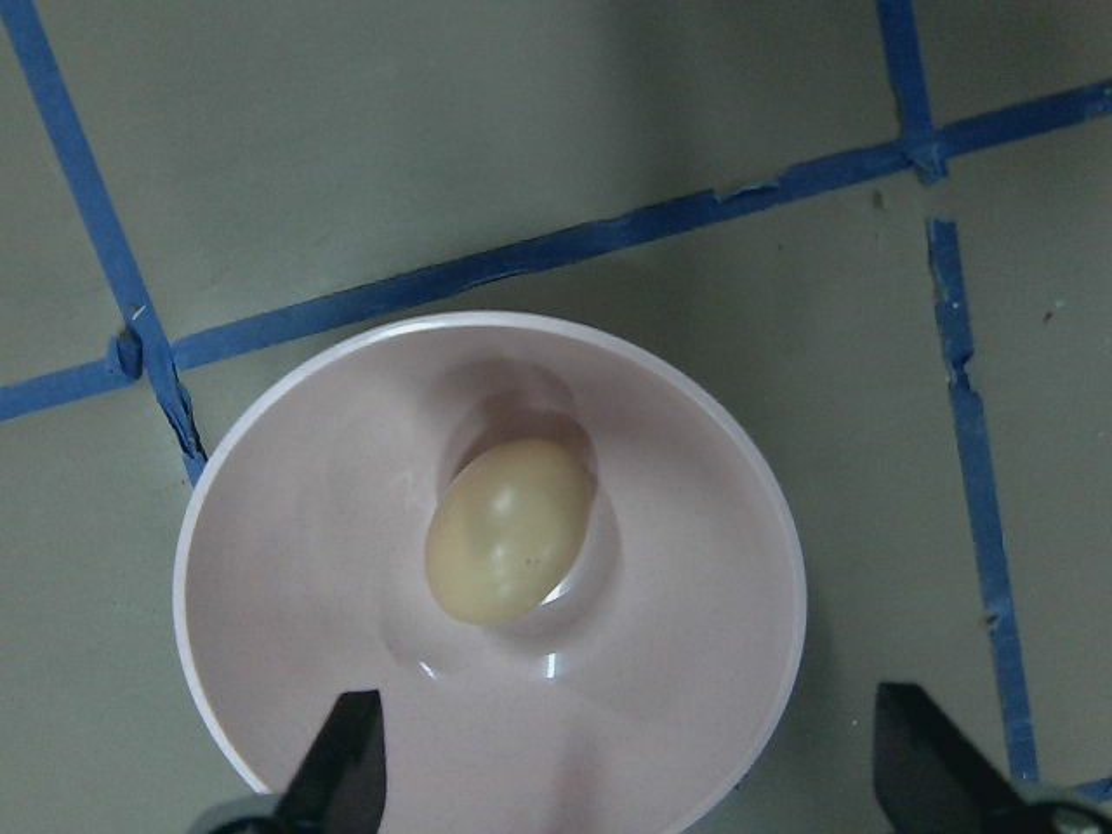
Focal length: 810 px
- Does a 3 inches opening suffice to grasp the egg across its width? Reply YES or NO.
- YES
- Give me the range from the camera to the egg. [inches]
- That's 8.5 inches.
